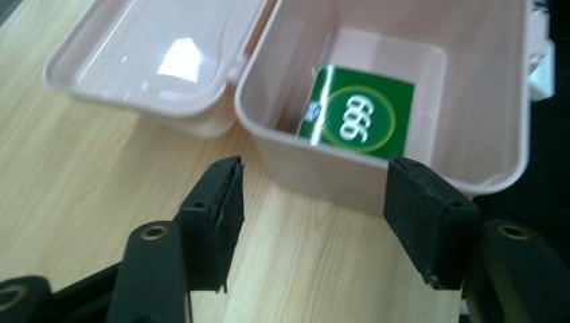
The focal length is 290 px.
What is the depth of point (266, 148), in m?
0.192
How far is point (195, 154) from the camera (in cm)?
30.5
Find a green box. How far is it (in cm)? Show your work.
Pixel: (359, 106)
Edges: (309, 102), (408, 123)
Size in pixels = sqrt((408 - 309)^2 + (123 - 102)^2) = 101 px
Real size ≈ 7.3 cm
Depth = focal length * real size / size in pixels = 290 * 7.3 / 101 = 21.0 cm
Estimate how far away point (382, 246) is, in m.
0.258
